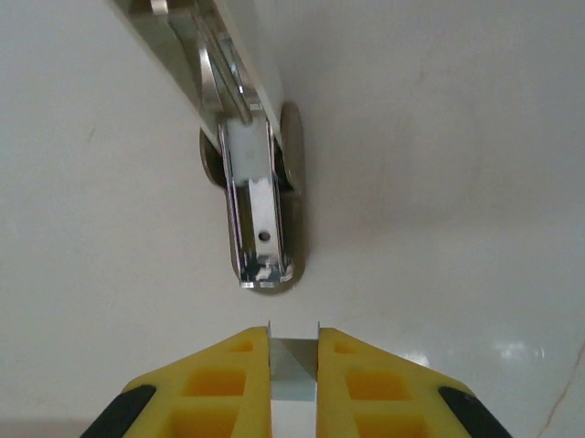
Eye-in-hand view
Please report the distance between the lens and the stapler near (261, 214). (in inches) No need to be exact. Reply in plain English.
The camera sees the stapler near (261, 214) at a depth of 5 in.
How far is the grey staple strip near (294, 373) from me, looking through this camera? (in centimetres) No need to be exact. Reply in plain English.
In camera coordinates, the grey staple strip near (294, 373) has a depth of 9 cm.
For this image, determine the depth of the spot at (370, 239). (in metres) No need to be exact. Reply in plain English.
The z-distance from the camera to the spot at (370, 239) is 0.13 m.
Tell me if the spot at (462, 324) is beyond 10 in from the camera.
No.
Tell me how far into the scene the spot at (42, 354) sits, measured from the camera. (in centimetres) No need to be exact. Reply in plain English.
From where the picture was taken, the spot at (42, 354) is about 17 cm away.
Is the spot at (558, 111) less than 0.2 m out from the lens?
Yes.
